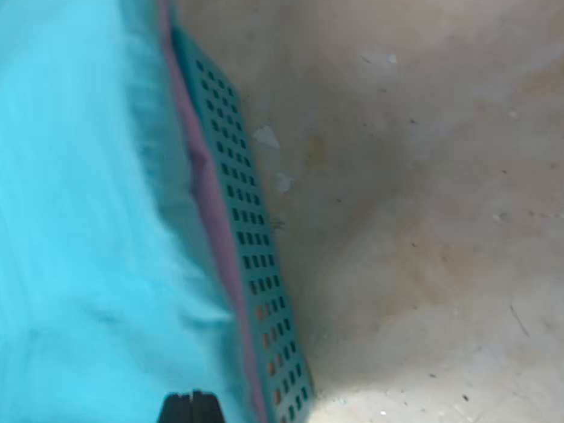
From where this photo was taken, how far away is point (x=499, y=81) in inches?
7.9 inches
What margin of depth does point (x=331, y=320) have over point (x=548, y=384) in inches?
1.4 inches
In this picture, how far from the camera is point (x=2, y=386) in inches?
6.5 inches
If I'm looking through this camera, how far away is point (x=513, y=390) in inches?
7.9 inches
Quick one: depth of point (x=422, y=313) in inches?
8.4 inches
